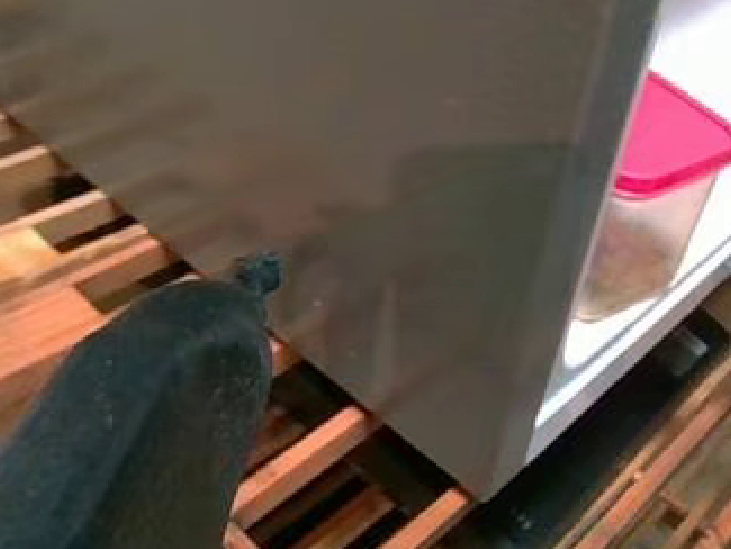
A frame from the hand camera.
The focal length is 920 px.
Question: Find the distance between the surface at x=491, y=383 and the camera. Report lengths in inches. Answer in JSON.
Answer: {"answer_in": 10.9}

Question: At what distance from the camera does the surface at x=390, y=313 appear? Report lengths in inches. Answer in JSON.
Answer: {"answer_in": 11.5}

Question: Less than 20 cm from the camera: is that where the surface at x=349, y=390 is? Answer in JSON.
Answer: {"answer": false}

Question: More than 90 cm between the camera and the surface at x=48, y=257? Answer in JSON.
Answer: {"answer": false}

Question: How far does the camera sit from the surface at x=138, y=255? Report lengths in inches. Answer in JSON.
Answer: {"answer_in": 14.7}

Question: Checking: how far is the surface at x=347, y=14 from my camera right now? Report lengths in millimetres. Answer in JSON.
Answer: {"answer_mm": 237}

